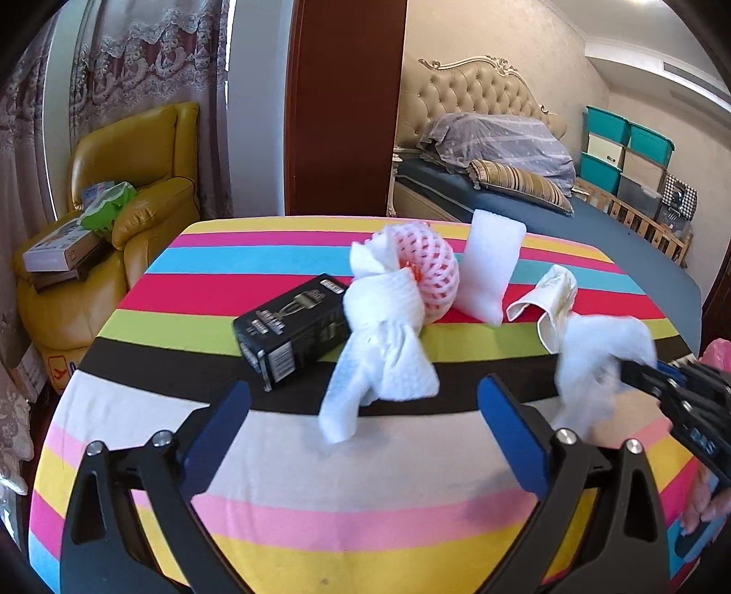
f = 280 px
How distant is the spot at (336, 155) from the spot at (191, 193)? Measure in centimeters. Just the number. 82.8
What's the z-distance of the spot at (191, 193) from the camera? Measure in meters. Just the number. 1.029
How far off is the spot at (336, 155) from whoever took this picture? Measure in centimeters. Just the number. 62.8
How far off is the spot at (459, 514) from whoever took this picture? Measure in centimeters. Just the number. 12.0
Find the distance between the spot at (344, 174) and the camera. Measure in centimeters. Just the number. 66.5
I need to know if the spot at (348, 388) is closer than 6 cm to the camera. no
